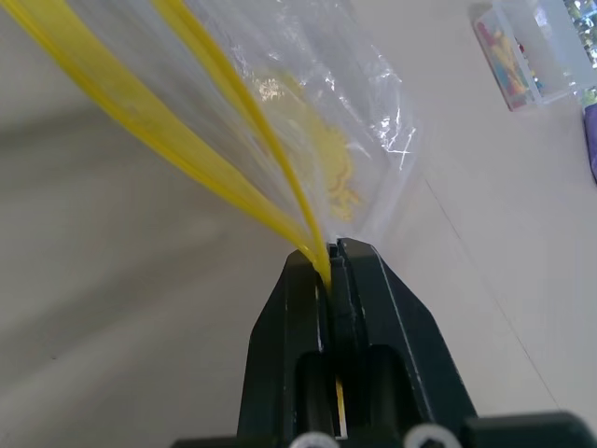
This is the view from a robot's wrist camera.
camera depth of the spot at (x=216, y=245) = 110 millimetres
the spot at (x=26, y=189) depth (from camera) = 88 millimetres
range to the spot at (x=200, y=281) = 106 millimetres
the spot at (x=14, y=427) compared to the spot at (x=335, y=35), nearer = The spot at (x=14, y=427)
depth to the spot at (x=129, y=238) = 99 millimetres
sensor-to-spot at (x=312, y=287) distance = 72 millimetres
